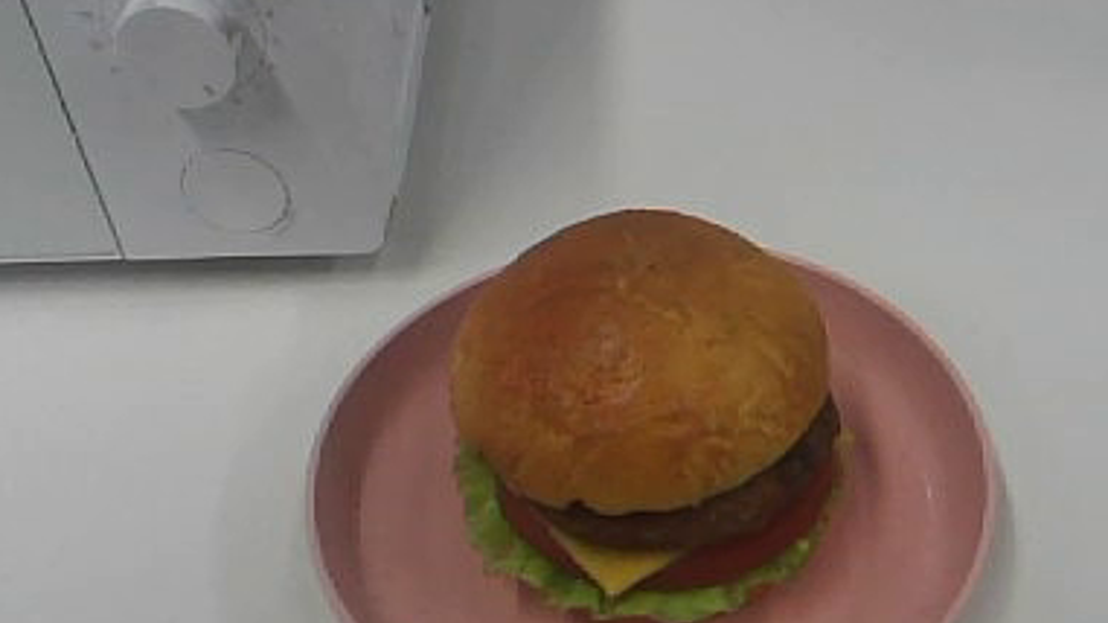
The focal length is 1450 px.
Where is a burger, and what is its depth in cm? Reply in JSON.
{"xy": [638, 374], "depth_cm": 36.7}
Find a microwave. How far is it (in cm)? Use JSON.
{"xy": [56, 39], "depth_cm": 45.3}
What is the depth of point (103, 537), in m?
0.453
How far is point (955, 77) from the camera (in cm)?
60.7
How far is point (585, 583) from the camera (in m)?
0.406
